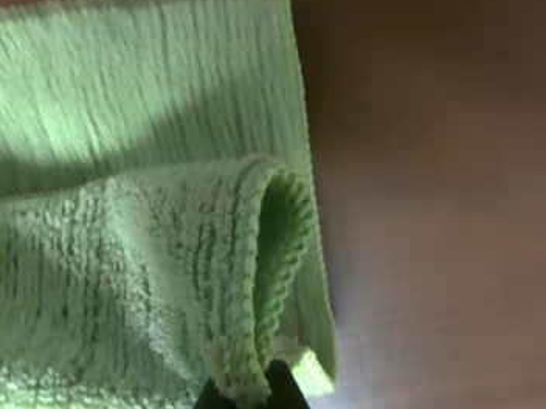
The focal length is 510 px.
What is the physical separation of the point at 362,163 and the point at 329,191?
0.012 m

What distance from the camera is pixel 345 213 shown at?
0.484 ft

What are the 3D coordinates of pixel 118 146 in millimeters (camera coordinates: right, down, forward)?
(-44, -17, 143)

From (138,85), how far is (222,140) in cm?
2.8

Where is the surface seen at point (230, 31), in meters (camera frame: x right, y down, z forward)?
(-0.012, -0.046, 0.135)

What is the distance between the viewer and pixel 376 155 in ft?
0.471

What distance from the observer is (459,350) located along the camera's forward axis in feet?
0.513

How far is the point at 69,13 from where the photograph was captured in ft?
0.442

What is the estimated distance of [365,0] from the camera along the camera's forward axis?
0.135 metres

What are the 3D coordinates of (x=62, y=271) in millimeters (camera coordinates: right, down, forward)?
(-58, 19, 136)

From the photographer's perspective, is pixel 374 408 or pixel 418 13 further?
pixel 374 408

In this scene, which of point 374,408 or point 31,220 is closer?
point 31,220

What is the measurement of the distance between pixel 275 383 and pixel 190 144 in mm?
78

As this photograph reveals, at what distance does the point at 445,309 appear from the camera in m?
0.153

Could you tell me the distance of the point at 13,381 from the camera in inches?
4.93

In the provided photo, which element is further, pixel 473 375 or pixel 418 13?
pixel 473 375

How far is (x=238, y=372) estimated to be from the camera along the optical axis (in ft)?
0.271

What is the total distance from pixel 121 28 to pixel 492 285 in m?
0.129

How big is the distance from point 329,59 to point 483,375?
0.351 ft

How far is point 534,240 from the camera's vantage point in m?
0.148

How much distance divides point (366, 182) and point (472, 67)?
0.134 ft
